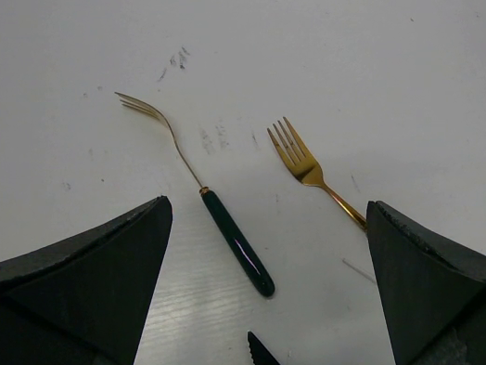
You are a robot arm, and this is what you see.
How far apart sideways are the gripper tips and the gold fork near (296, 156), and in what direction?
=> 1.6cm to the right.
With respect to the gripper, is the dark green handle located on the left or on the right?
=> Left.
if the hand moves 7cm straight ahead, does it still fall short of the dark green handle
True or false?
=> False.
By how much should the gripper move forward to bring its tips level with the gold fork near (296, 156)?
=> 10.7cm.
